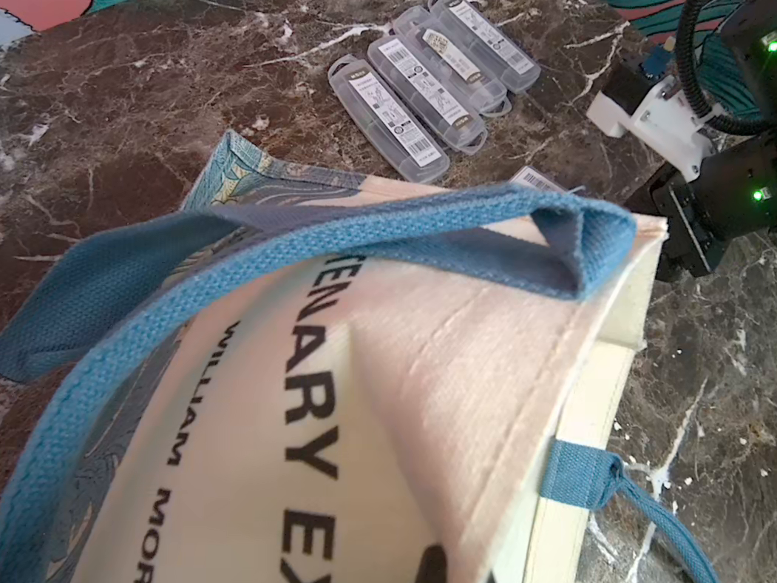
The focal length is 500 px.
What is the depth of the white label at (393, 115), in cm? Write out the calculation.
Physical span ≈ 10.0 cm
Edges: (361, 77), (432, 161)
Span in the image = √((432 - 361)² + (161 - 77)²) = 110 px
Depth = focal length × physical span / span in the image = 500 × 10.0 / 110 = 45.5 cm
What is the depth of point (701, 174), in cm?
32.5
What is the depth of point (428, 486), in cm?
9.7
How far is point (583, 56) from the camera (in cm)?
58.8
